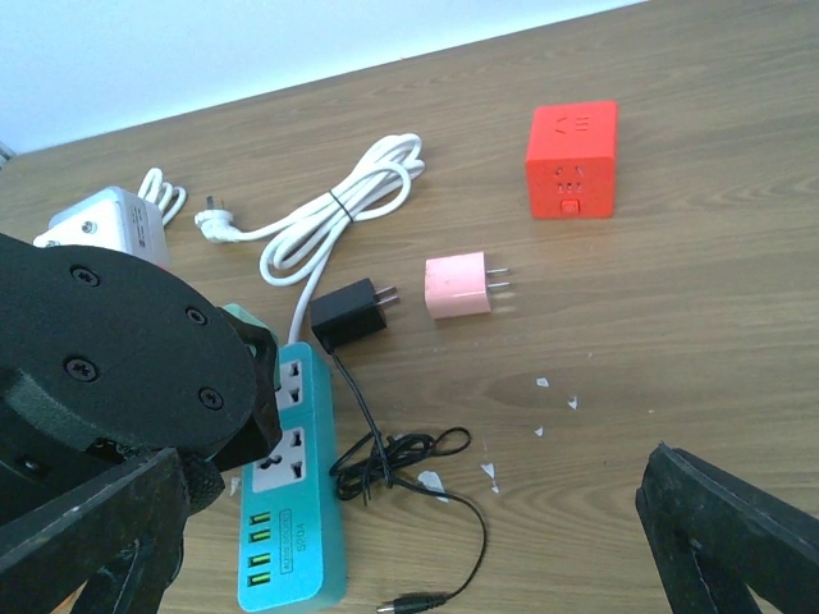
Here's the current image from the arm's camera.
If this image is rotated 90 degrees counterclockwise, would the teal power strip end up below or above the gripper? Below.
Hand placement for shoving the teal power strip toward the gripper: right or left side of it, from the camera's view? Left.
